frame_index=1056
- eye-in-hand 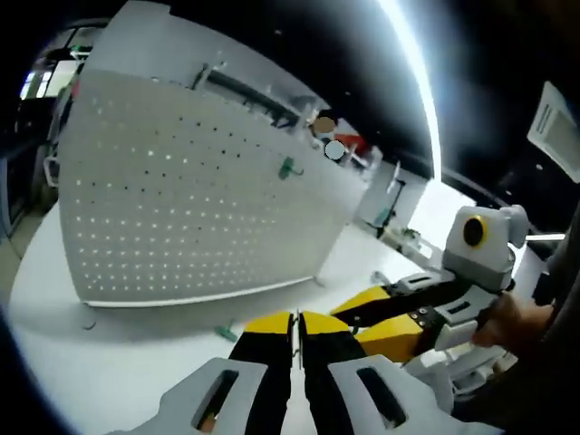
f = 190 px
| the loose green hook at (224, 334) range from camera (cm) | 30.2 |
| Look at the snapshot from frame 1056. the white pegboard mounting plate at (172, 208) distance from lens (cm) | 23.9 |
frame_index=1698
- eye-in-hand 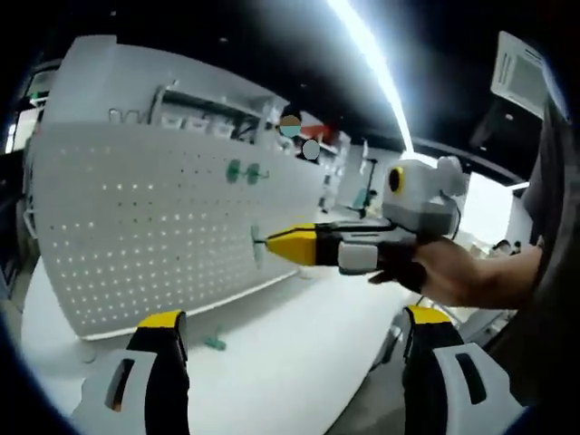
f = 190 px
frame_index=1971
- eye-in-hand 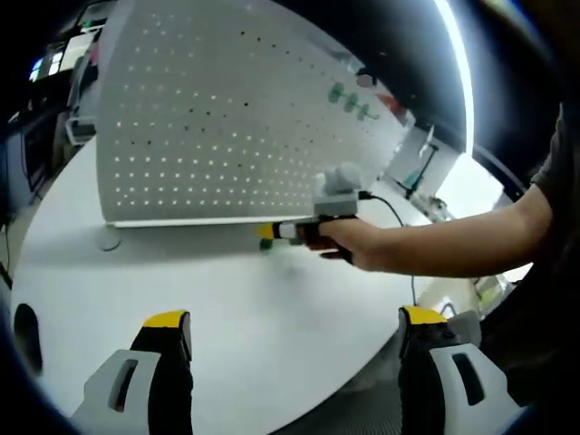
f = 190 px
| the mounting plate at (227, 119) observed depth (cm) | 24.1 |
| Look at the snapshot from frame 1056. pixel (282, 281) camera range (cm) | 53.7 |
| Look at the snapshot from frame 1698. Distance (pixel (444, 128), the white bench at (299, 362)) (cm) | 465.5 |
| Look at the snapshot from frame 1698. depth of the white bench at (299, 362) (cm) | 30.6 |
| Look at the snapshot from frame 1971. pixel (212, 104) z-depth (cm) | 21.3 |
